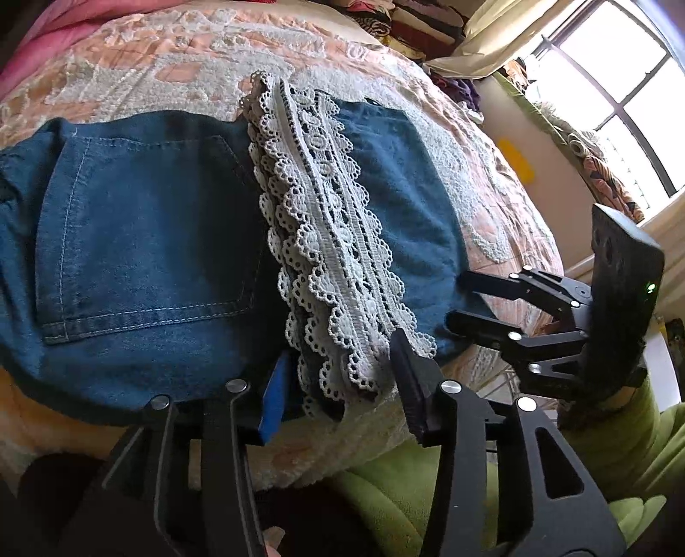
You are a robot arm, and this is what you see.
Camera-to-pixel [268, 245] range? [cm] Answer in a sentence.
Answer: The estimated depth of pixel [268, 245] from the camera is 12.3cm.
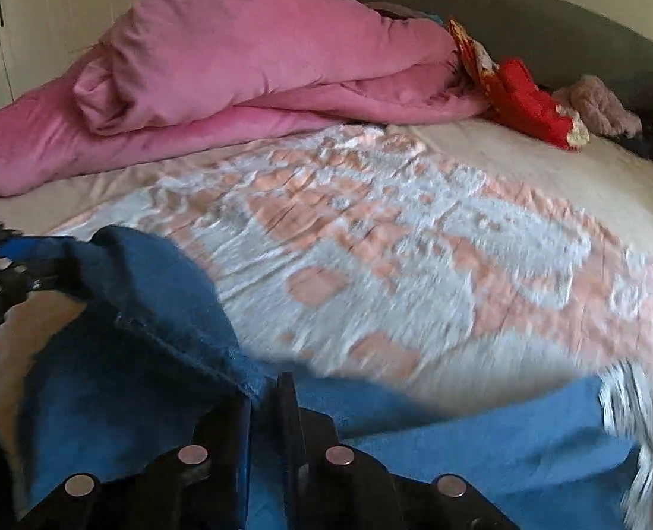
Camera-to-pixel [404, 389] range? [cm] Answer in a sentence.
Answer: The estimated depth of pixel [404, 389] from the camera is 24.3cm.
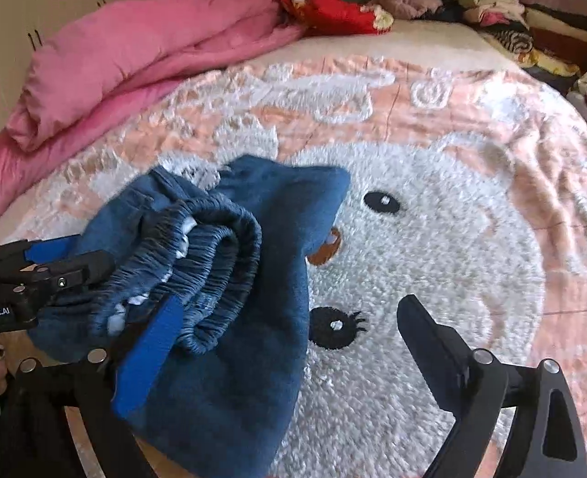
Camera-to-pixel [344, 81] range? [cm] Answer in a sentence.
Answer: The estimated depth of pixel [344, 81] from the camera is 40.1cm.
